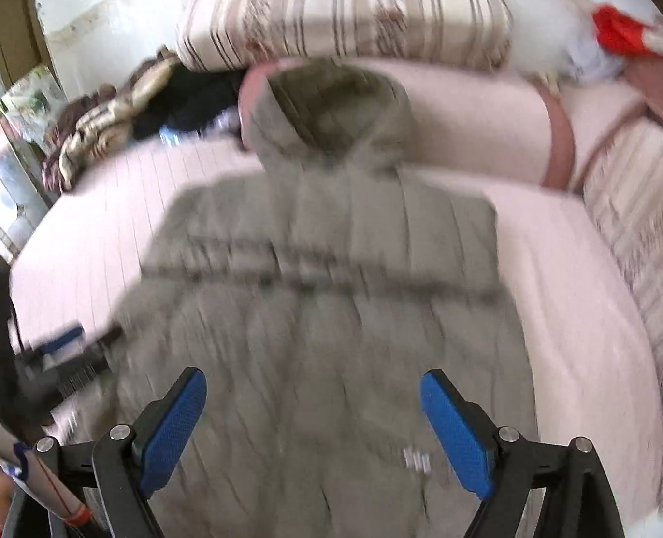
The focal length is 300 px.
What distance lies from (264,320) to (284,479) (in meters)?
0.171

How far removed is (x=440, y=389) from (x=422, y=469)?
7.32 inches

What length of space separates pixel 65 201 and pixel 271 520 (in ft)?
2.885

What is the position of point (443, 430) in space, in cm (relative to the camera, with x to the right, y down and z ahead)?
(3.9, 5.4, 8.6)

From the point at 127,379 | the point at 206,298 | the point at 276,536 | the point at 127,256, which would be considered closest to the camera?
the point at 276,536

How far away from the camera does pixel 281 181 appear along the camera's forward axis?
1.369ft

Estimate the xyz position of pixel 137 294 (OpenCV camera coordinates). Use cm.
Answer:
(-25.1, 3.0, 32.6)

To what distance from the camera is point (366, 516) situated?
0.180 metres

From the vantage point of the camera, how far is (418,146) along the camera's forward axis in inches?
22.98

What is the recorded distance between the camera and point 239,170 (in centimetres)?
58.3

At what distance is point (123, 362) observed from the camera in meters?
0.271

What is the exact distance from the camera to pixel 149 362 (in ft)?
0.900

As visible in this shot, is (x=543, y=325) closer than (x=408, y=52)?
Yes

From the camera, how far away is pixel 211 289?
1.119 ft

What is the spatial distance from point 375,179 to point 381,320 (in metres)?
0.208

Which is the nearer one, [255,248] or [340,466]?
[340,466]

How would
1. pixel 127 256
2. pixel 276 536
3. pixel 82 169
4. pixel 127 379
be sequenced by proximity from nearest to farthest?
pixel 276 536
pixel 127 379
pixel 127 256
pixel 82 169

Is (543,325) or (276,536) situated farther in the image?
(543,325)

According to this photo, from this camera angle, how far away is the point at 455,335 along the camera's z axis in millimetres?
300

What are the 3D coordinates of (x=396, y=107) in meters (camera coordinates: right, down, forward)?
(0.119, -0.291, 0.469)

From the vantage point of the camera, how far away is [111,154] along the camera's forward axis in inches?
25.93

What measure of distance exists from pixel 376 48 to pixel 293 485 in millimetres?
751

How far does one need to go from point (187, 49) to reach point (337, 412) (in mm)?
814
